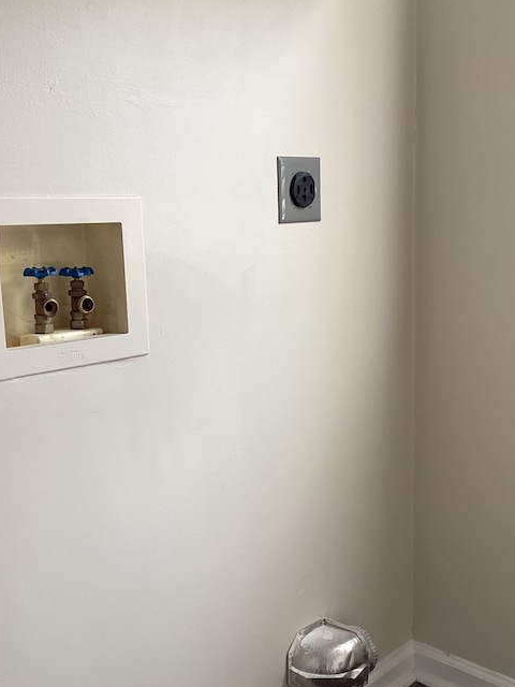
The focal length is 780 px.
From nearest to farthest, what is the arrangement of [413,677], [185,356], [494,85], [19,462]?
[19,462] → [185,356] → [494,85] → [413,677]

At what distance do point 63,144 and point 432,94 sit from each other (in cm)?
92

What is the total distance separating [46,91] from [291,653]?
3.73ft

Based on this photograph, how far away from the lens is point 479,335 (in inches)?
66.4

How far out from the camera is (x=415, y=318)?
1798 millimetres

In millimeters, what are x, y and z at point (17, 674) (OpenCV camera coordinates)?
(-350, 483, 1131)

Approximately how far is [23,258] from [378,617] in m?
1.18

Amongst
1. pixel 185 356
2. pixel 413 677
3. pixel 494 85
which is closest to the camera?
pixel 185 356

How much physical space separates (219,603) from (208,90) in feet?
2.94

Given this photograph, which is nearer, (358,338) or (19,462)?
(19,462)

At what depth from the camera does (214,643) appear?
4.64 ft

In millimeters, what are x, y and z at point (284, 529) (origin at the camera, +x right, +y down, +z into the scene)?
(54, 368, 1533)

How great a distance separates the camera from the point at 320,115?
149 cm

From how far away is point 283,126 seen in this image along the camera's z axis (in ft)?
4.65

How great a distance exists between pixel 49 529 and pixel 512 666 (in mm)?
1145

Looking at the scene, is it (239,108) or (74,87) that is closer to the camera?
(74,87)

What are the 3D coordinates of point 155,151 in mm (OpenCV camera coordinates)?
(-159, -296, 1216)

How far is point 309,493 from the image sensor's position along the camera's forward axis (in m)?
1.58

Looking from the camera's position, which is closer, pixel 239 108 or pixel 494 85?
pixel 239 108

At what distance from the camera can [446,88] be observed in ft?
5.47

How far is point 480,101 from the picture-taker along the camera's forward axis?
1617mm

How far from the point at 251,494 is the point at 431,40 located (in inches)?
40.5

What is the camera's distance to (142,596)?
1.28 meters
